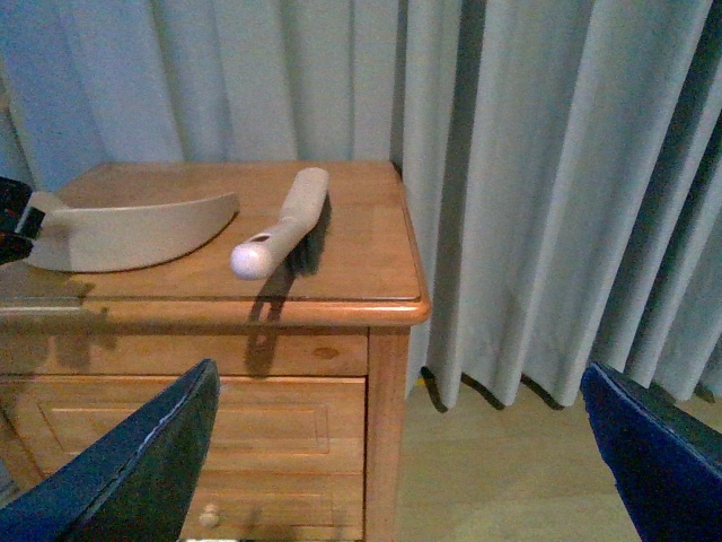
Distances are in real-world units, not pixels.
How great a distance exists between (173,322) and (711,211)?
2.561 ft

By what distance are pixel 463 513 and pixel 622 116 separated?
67.1 cm

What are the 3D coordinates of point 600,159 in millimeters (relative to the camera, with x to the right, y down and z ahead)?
(373, -181, 695)

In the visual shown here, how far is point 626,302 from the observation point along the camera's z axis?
79.6cm

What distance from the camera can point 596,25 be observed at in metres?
0.57

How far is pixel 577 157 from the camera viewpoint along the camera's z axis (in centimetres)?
66.0

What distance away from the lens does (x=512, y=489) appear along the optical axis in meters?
0.78

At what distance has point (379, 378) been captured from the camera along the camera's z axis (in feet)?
1.44

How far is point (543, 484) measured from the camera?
793mm

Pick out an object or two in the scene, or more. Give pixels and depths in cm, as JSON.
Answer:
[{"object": "brush", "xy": [283, 220], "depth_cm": 35.9}, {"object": "curtain", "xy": [542, 169], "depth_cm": 69.4}]

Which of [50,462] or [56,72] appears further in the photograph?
[56,72]

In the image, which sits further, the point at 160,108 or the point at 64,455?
the point at 160,108

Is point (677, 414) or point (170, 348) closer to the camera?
point (677, 414)

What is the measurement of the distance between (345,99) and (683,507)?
0.66 meters

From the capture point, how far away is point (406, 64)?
0.62 meters

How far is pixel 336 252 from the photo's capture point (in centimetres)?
45.7

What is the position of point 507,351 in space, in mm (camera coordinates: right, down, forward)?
(282, 145, 865)

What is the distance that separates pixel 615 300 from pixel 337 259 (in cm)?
62.0
